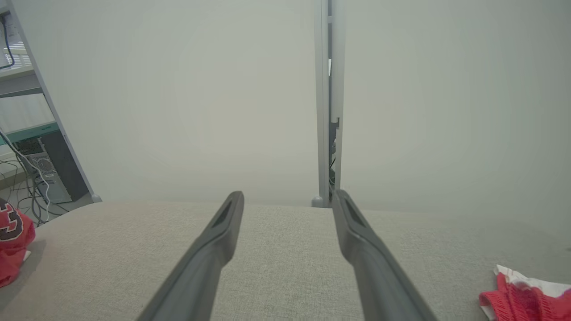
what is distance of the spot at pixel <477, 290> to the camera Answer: 9.9 in
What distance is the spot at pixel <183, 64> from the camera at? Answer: 25.6 in
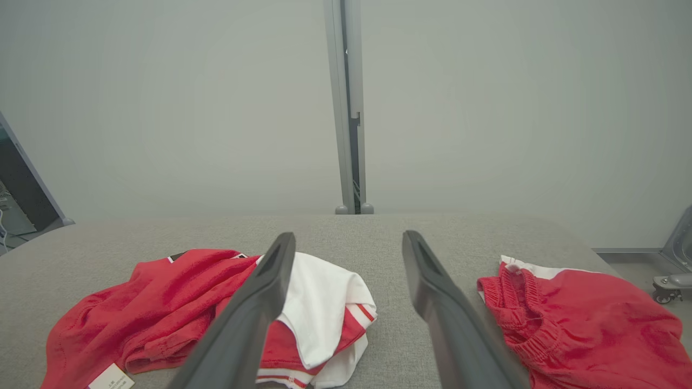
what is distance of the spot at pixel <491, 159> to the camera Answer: 27.6 in
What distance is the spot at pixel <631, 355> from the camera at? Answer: 8.3 in
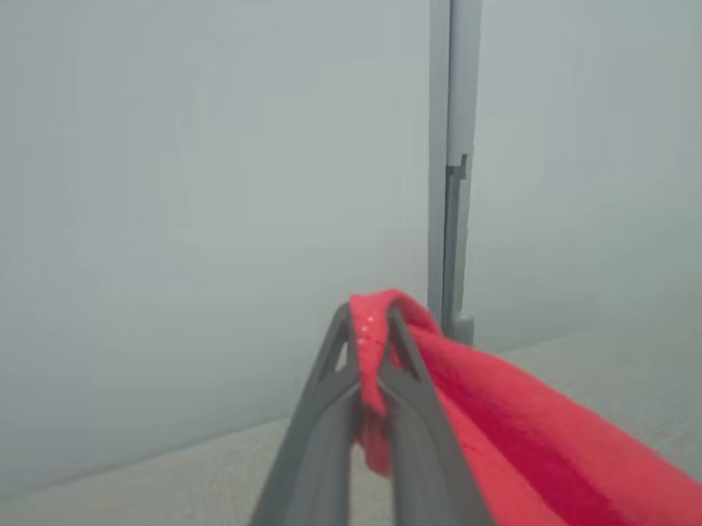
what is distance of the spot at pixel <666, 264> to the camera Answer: 33.1 in
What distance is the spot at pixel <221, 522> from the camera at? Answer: 10.3 in
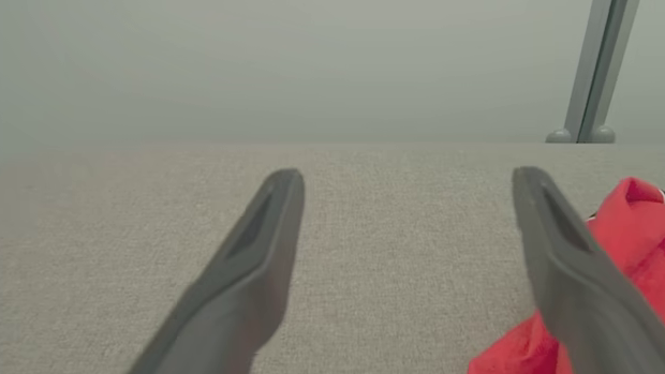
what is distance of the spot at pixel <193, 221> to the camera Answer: 15.2 in
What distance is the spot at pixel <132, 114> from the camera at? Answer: 30.0 in
